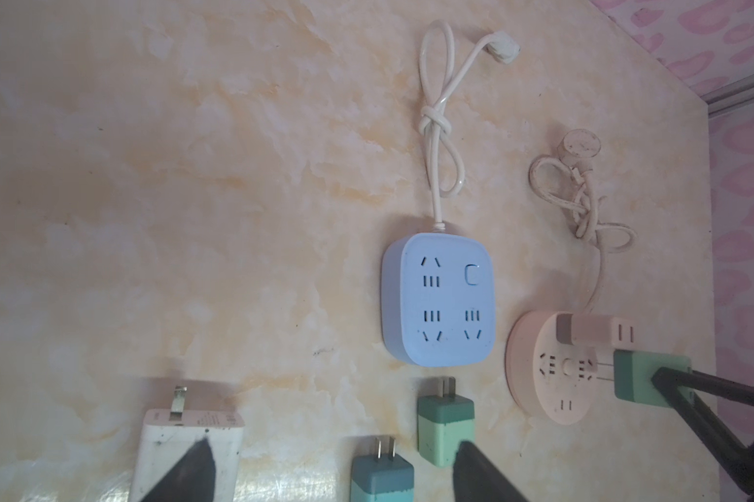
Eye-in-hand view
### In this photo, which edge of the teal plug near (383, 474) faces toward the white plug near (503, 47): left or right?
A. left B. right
B.

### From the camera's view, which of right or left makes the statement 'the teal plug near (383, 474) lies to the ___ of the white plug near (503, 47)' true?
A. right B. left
B.

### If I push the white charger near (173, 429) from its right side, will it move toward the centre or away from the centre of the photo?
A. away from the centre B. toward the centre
A.

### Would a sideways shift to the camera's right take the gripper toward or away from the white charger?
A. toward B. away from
B.

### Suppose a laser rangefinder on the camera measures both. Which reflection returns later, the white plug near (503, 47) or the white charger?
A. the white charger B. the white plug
B.

